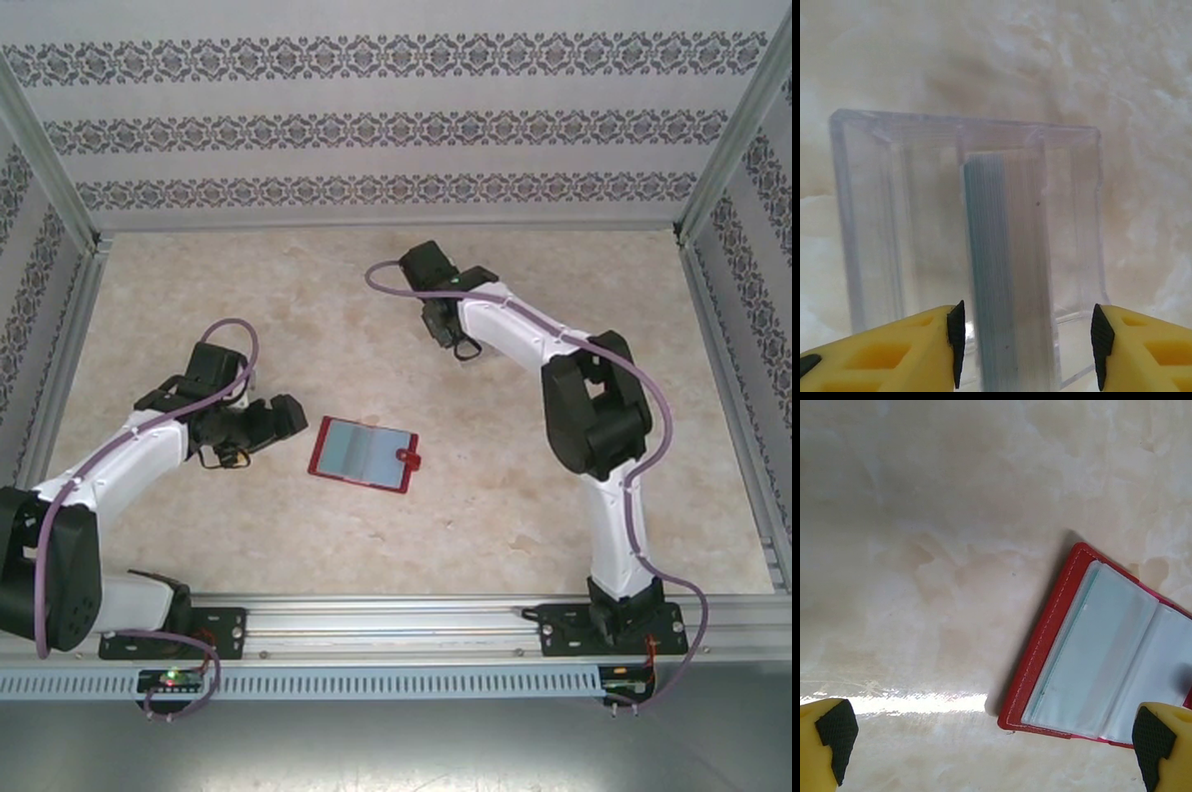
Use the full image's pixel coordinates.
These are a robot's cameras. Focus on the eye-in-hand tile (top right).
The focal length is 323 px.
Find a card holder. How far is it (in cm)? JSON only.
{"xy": [871, 221], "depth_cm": 13.9}
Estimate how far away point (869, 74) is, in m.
0.139
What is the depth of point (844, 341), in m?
0.069
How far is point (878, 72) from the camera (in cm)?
14.0
